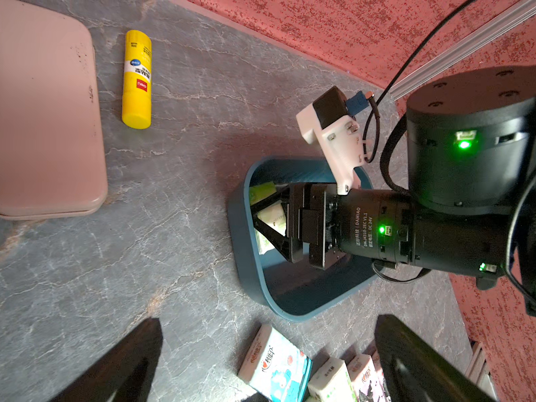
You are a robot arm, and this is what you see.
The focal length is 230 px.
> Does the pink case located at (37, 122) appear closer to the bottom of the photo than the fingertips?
no
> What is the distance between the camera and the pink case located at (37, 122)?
0.168 m
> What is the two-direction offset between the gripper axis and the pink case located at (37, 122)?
0.173 m left; 0.060 m up
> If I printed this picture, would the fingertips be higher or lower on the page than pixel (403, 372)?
higher
